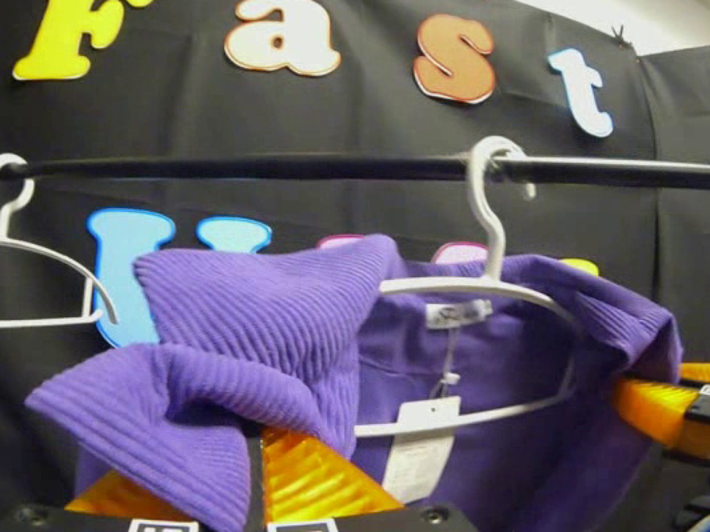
### Quick one: depth of pixel (482, 299)?
0.244 m.

### Where along the depth axis is the black rail near (315, 168), counting from the camera?
0.247 m.

### I'm trying to figure out how much farther back pixel (391, 82) is than pixel (76, 412). Any idea?
0.731 m.

### Judge whether pixel (180, 36) lies more than 0.29 m away from the camera. Reply YES or NO.
YES.

### Looking at this photo, is pixel (370, 0) farther from the camera than pixel (94, 116)? Reply YES or NO.
YES.

### distance pixel (180, 36) and the black rail near (315, 168)
0.728 m.

### Tell me the distance from the camera to pixel (46, 484).
0.536 m.

